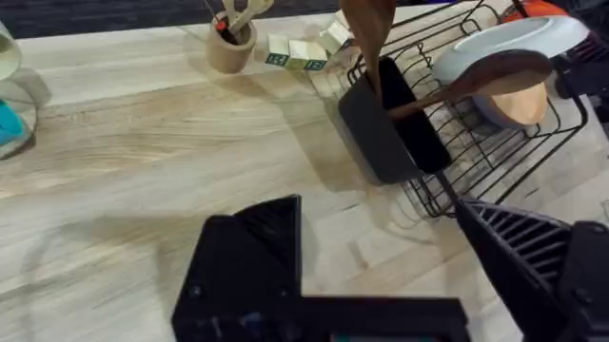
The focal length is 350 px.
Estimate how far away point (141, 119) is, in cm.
42.8
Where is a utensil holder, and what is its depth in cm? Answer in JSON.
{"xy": [226, 55], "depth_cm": 45.0}
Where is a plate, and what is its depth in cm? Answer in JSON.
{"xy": [546, 34], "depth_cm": 38.6}
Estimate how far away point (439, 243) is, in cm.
55.4
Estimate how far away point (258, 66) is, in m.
0.510
